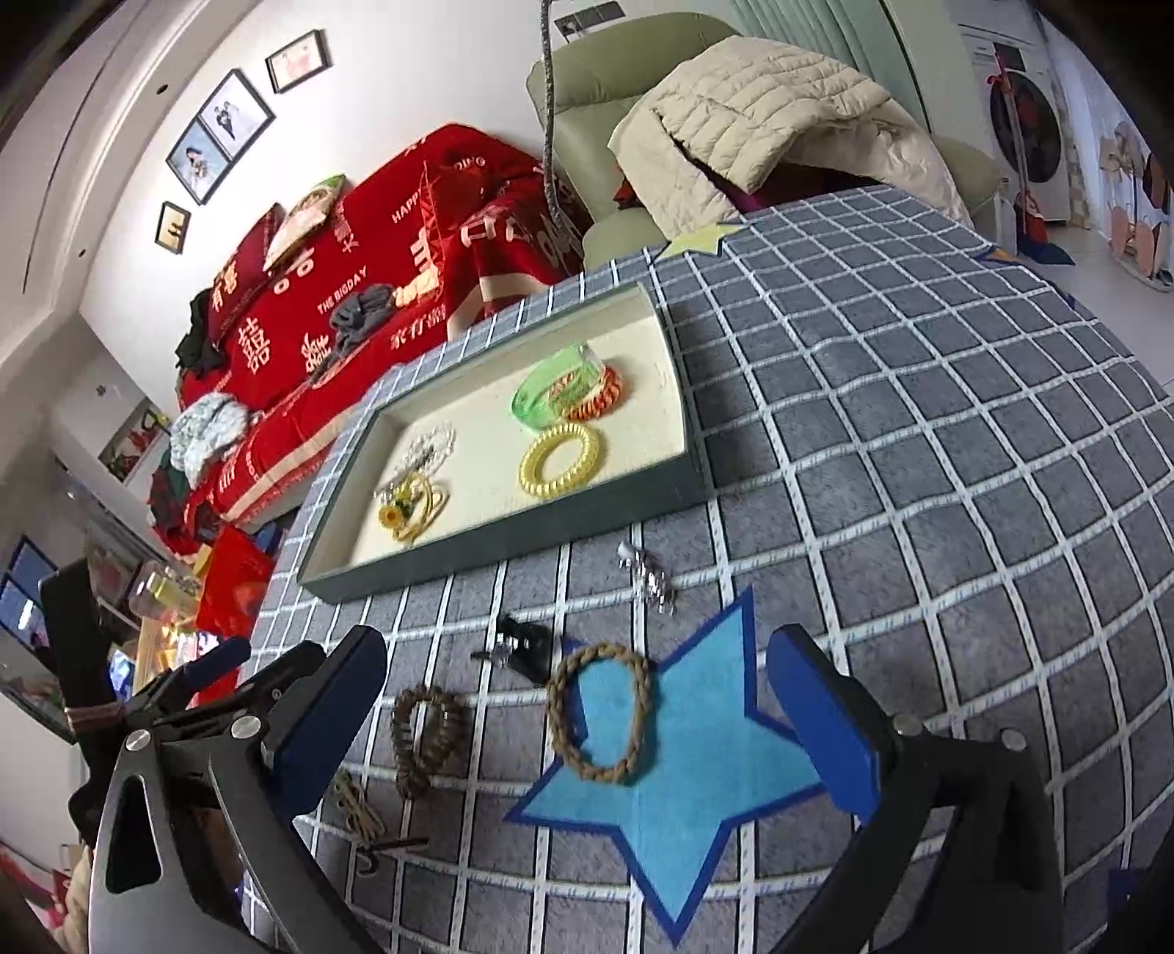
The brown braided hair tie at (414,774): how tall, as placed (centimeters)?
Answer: 1.8 centimeters.
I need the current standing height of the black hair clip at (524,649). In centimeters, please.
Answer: 1.9 centimeters.
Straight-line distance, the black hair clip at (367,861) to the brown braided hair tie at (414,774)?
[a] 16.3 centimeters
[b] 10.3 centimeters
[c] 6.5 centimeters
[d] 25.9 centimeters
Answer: c
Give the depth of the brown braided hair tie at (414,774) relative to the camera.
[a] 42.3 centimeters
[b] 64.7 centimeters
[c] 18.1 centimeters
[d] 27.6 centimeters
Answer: c
